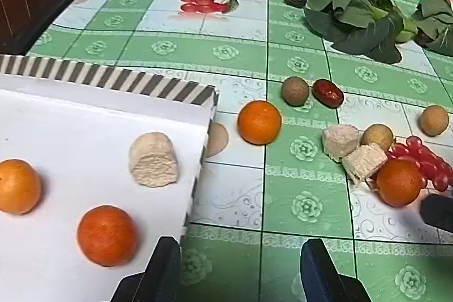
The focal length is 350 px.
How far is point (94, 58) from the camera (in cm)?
29.6
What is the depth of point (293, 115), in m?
0.271
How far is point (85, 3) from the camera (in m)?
0.361
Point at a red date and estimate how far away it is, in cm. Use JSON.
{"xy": [326, 90], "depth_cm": 27.3}
